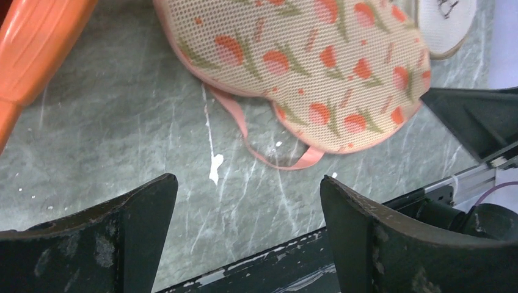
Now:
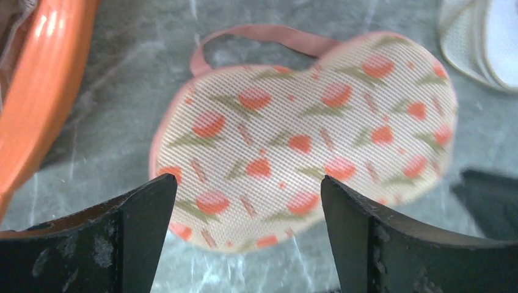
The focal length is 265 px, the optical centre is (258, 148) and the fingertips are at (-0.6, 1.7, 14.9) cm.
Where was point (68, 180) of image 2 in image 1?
[37, 129]
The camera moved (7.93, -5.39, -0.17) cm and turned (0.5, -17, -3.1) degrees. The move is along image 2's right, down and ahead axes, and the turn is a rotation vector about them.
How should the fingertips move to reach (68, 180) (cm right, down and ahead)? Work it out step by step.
Same point in image 1: (37, 129)
Lens distortion: small
With the camera's turn undone = (37, 129) rotated by (-0.5, 17, 3.1) degrees = (148, 126)
Disparity in x = 148 − 68 = 80 px
Pixels from centre = 148 − 258 = -110 px
Depth = (focal length × move right − pixels from centre × move ahead) / disparity = (265 × 7.93 − (-110) × (-0.17)) / 80 = (2101.45 − 18.7) / 80 = 2082.75 / 80 = 26.0 cm
Right of the camera ≈ -18.9 cm
Down from the camera ≈ 3.3 cm
Offset = (right, down, depth) − fingertips = (-18.9, 3.3, 26.0) − (-0.6, 1.7, 14.9) = (-18.3, 1.6, 11.1) cm
Between the fingers? no
